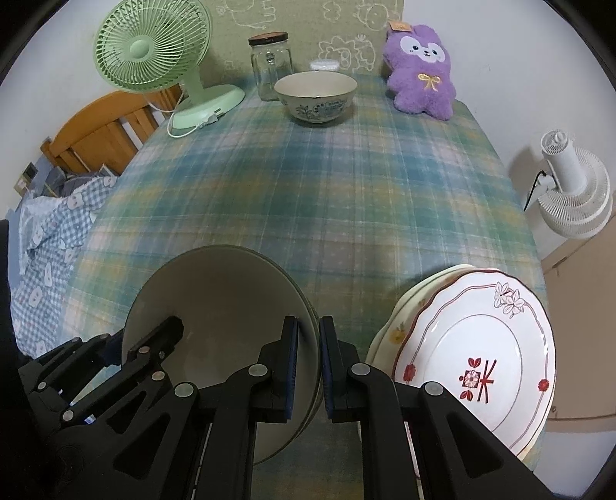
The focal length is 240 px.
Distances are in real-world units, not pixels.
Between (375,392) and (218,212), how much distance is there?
25.5 centimetres

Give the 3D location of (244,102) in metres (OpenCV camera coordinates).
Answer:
(-0.126, -0.326, 0.388)

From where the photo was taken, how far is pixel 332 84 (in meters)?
0.300

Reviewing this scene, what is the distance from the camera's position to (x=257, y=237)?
0.242 meters

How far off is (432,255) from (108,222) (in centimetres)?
45.9

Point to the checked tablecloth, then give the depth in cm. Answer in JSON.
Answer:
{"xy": [327, 173], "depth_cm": 27.4}

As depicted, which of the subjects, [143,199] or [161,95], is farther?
[161,95]

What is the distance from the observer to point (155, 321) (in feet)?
0.431

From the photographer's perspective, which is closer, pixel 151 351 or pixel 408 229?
pixel 151 351

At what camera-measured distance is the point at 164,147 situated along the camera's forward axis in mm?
347

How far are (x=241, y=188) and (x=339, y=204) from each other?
122mm

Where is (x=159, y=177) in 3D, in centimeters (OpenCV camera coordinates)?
(-23.4, -13.8, 30.9)

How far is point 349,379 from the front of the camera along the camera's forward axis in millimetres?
74

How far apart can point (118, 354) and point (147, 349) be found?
0.033 metres

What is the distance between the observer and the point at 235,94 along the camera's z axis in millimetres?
384

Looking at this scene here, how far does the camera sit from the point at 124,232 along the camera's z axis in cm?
26.8

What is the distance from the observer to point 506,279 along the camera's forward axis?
144 millimetres

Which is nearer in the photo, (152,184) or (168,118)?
(152,184)
